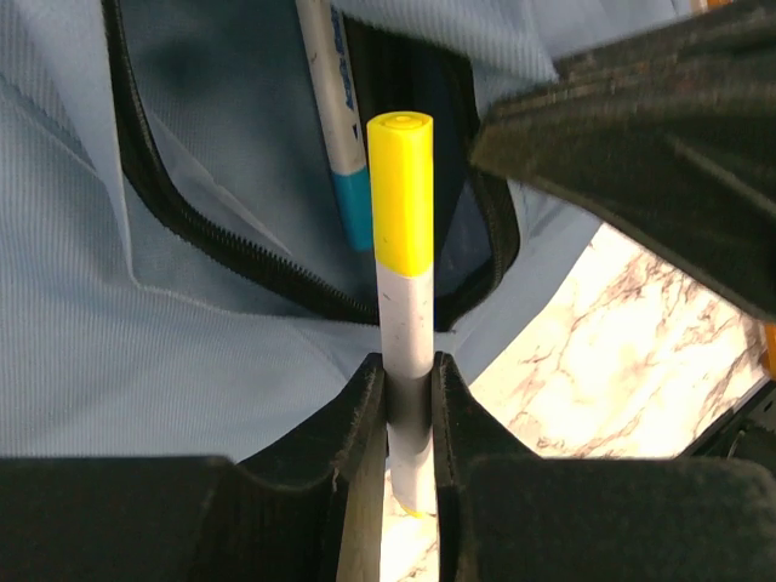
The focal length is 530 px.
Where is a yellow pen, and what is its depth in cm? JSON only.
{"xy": [398, 130], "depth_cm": 9.0}
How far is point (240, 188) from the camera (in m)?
0.165
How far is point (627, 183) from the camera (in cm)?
10.4
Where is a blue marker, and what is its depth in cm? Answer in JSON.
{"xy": [351, 176], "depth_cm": 17.5}
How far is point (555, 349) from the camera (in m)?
0.374
